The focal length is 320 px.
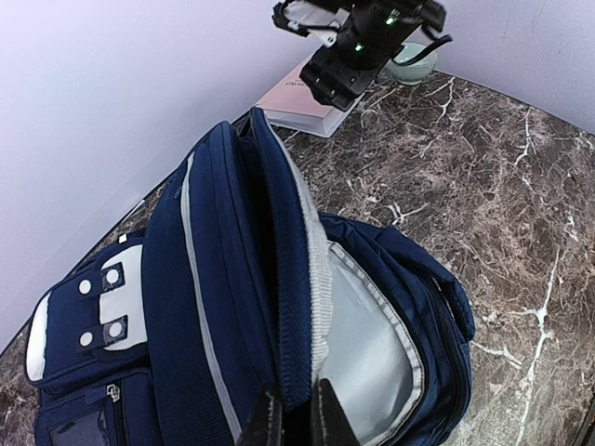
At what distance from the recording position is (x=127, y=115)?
1.511 ft

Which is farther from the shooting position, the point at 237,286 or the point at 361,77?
the point at 361,77

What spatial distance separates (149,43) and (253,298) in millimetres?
498

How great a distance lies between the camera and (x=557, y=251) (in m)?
0.310

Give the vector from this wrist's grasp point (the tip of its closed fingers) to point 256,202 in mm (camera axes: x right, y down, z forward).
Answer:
(-17, -63, 44)

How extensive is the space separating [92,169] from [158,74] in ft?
0.633

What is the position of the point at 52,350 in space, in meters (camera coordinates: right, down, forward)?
(-0.254, 0.136, 0.258)

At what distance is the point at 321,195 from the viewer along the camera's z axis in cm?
44.7

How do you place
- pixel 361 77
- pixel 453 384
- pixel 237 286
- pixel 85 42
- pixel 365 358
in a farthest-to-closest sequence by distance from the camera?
pixel 85 42 → pixel 361 77 → pixel 365 358 → pixel 453 384 → pixel 237 286

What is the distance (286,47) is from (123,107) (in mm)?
384

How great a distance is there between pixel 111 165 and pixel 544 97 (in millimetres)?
866

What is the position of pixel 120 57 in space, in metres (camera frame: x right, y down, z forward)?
(-0.264, -0.261, 0.403)

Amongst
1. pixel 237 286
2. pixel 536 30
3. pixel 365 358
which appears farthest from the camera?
pixel 536 30

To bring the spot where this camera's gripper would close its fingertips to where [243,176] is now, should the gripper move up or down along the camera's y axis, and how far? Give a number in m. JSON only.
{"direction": "up", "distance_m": 0.076}

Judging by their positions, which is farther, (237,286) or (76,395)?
(76,395)

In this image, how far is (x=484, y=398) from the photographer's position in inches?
9.71

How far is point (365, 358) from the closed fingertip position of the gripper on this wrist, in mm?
196

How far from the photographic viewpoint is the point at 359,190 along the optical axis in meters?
0.436

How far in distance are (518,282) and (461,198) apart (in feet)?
0.458

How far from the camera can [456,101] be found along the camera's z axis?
0.515m

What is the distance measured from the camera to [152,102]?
48.3 centimetres

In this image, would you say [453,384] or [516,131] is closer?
[453,384]

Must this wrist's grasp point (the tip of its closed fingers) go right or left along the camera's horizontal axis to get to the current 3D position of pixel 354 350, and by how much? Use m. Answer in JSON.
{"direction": "right", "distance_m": 0.057}

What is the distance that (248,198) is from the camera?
0.138 m

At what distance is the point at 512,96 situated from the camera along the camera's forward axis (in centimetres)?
55.2

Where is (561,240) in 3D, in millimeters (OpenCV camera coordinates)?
(363, 21, 316)

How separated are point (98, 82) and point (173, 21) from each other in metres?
0.161
